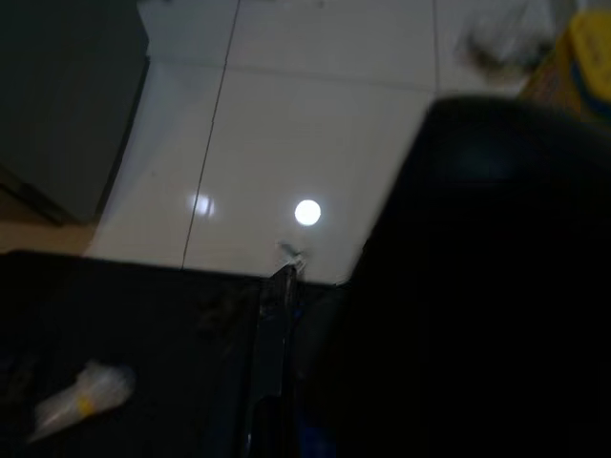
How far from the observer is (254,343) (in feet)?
0.24

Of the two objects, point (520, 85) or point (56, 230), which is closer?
point (56, 230)

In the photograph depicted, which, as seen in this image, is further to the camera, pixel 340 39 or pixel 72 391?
pixel 340 39

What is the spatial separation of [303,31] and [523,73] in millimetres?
560

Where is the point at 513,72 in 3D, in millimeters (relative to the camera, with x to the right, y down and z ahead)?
(518, -395, 943)

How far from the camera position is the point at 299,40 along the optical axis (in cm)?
94.5

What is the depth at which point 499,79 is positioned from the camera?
37.29 inches

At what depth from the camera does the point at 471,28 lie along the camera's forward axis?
2.986ft

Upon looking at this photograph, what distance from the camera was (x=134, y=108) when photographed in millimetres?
856

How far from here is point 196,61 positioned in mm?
906

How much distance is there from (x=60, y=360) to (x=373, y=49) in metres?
0.95

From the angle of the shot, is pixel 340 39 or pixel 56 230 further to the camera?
pixel 340 39

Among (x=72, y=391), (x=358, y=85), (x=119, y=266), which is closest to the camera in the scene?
(x=72, y=391)

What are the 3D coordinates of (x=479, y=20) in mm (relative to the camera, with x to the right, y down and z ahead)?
(417, -504, 903)

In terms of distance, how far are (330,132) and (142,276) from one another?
0.50 meters

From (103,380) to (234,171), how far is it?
1.502 ft

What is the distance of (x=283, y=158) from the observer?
83.6 centimetres

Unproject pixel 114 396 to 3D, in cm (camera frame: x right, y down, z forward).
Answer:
(-30.6, 26.4, 60.6)

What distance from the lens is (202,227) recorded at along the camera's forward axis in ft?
2.54

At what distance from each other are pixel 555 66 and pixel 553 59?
1.5 centimetres

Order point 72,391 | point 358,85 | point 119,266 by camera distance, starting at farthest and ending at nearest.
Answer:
point 358,85
point 119,266
point 72,391

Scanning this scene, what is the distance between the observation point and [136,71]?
0.82 m

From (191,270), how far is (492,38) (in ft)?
2.83
